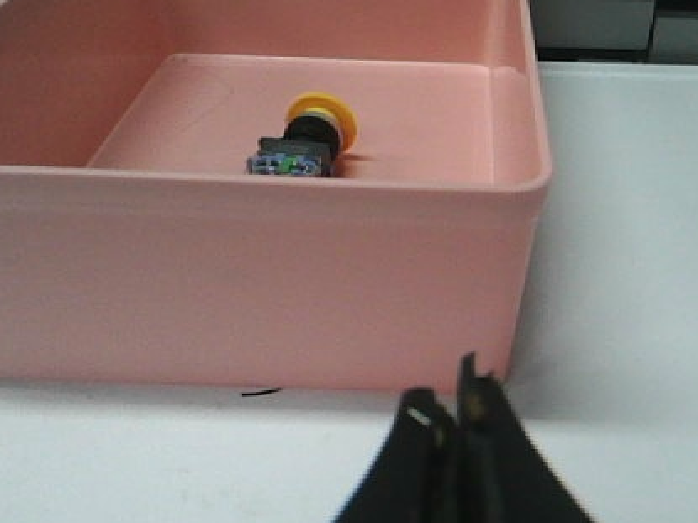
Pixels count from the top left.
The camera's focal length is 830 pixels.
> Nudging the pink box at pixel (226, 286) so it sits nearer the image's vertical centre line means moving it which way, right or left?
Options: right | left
right
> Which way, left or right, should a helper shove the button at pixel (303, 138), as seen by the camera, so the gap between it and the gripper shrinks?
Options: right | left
right
